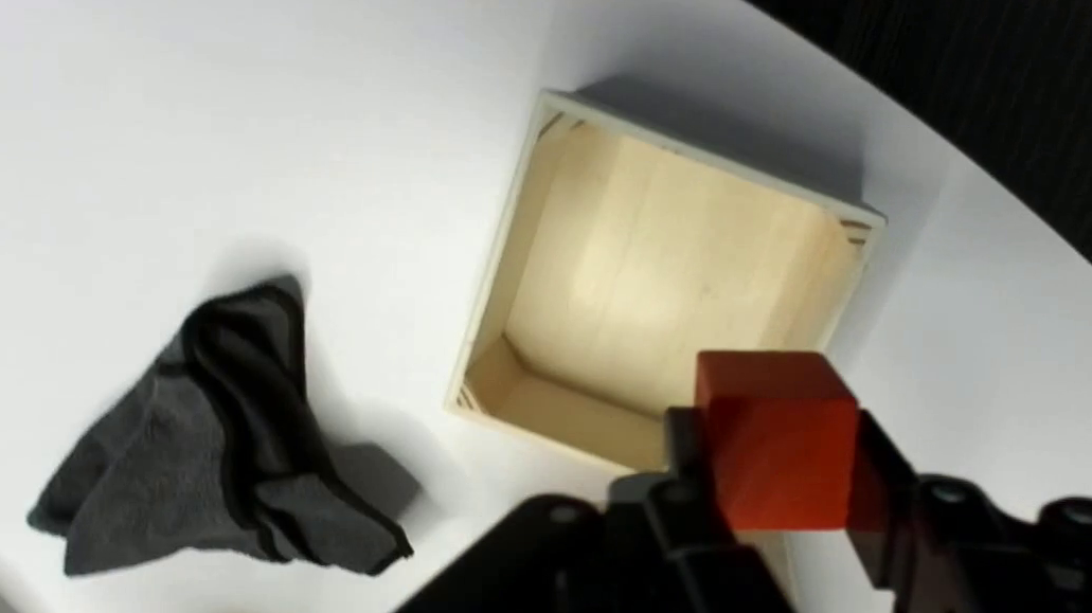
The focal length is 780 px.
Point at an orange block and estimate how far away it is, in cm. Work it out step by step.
Position in the image: (781, 456)
Edges: (705, 440), (870, 442)
Size in the image = √((870 - 705)² + (442 - 440)²) = 165 px
Actual size ≈ 3.2 cm
Depth = focal length · actual size / size in the image = 780 · 3.2 / 165 = 15.1 cm
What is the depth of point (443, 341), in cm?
37.2
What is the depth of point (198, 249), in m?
0.370
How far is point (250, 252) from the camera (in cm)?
36.7
